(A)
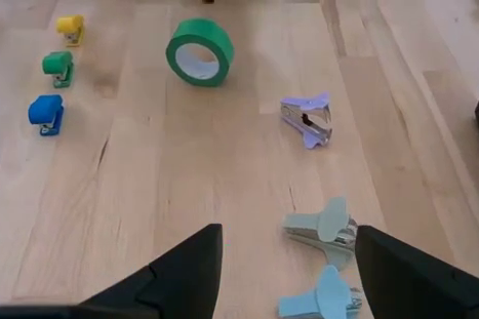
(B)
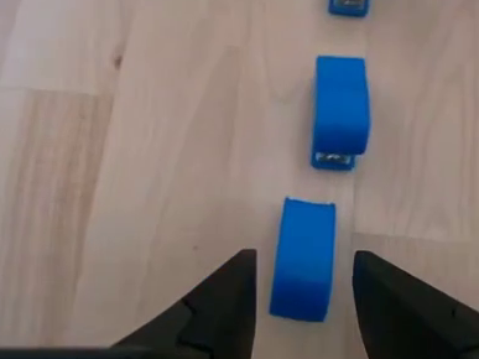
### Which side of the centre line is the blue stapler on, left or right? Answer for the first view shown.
Left.

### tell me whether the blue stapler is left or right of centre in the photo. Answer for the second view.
Right.

